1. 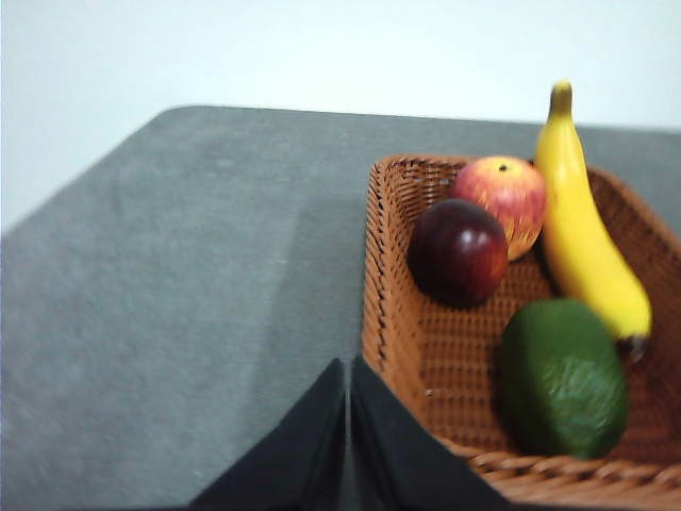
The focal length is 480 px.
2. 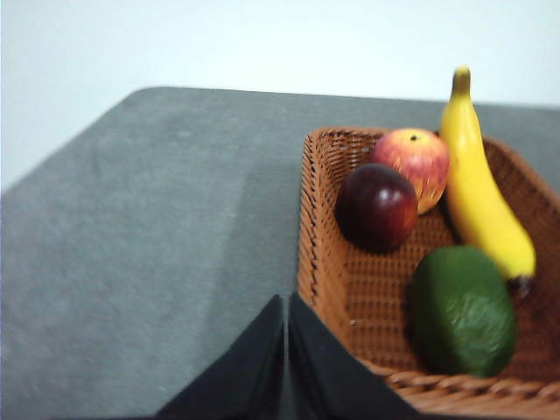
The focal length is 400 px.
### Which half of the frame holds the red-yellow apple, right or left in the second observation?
Right.

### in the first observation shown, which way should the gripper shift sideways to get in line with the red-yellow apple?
Right.

